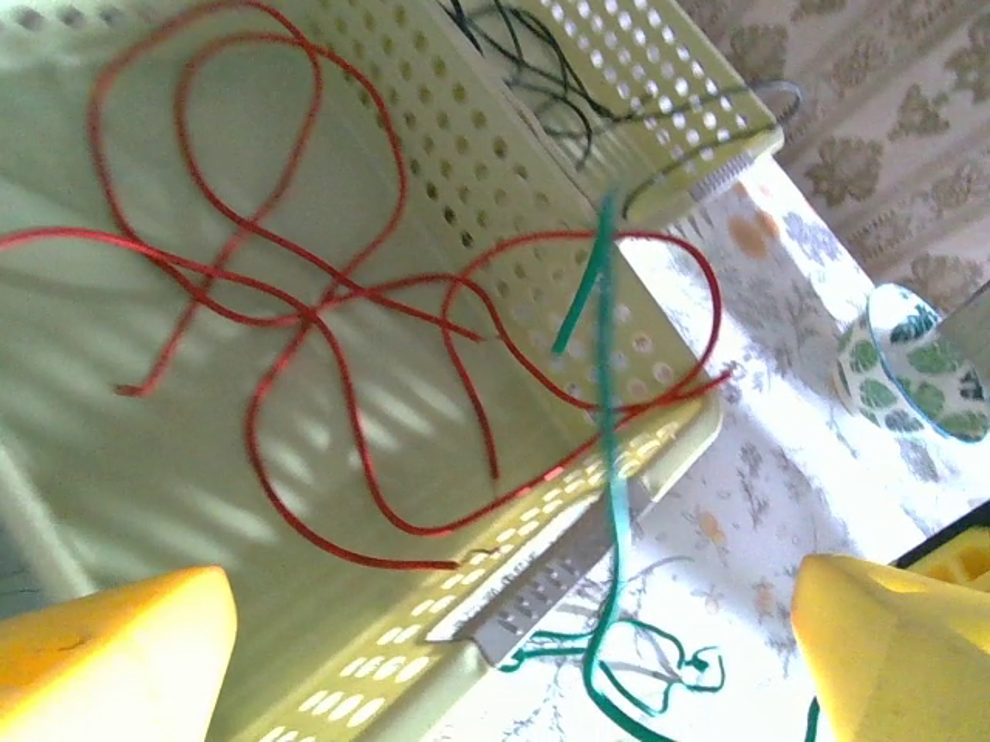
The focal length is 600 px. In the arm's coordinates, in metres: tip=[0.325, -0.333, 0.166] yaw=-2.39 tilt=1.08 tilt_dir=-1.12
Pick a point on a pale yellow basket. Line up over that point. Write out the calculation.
Pale yellow basket: pixel (466, 651)
Where the gripper would land: (310, 672)
Error right in the image ≈ 0.021 m
Error up in the image ≈ -0.001 m
Image right, in the arm's axes = (cos(yaw), sin(yaw)) = (cos(-2.39), sin(-2.39)) = (-0.731, -0.683)
Image up, in the arm's axes = (-sin(yaw), cos(yaw)) = (0.683, -0.731)
Move = error right * image right + error up * image up = 0.021 * (-0.731, -0.683) + (-0.001) * (0.683, -0.731) = (-0.016, -0.014) m
Goal = tip + move = (0.325, -0.333) + (-0.016, -0.014) = (0.309, -0.347) m
Length of the move = sqrt((-0.016)^2 + (-0.014)^2) = 0.021 m
Lined up before moving (within 0.02 m)? 0.021 >= 0.02, so no
